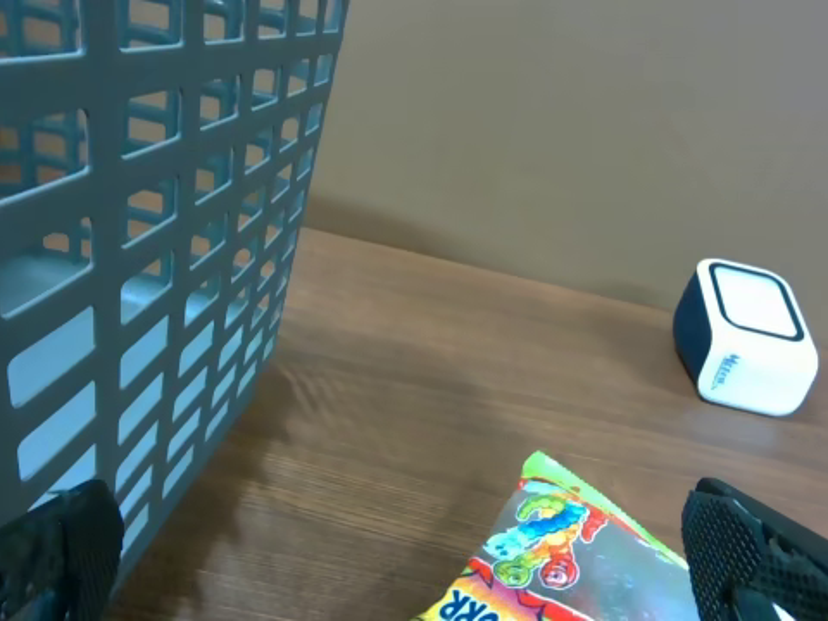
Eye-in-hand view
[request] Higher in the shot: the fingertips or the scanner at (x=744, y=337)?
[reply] The scanner at (x=744, y=337)
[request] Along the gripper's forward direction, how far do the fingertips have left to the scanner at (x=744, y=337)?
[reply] 326 mm
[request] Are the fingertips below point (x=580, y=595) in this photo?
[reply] No
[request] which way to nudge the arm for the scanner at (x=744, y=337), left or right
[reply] Right
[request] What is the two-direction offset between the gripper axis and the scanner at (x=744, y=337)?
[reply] 271 mm right / 145 mm down
